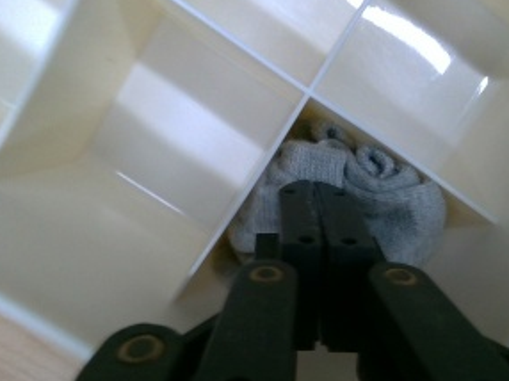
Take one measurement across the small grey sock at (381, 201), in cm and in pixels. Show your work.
Physical size ≈ 2.7 cm
Edge pixels: (345, 176), (438, 240)
Size in pixels = √((438 − 345)² + (240 − 176)²) = 113 px
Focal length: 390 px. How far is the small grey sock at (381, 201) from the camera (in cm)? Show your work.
Depth = focal length × physical size / size in pixels = 390 × 2.7 / 113 = 9.3 cm
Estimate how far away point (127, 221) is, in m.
0.124
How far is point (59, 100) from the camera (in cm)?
10.6
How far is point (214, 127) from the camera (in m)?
0.139
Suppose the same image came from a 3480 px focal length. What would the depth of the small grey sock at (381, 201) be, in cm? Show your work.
Depth = focal length × physical size / size in pixels = 3480 × 2.7 / 113 = 83.2 cm
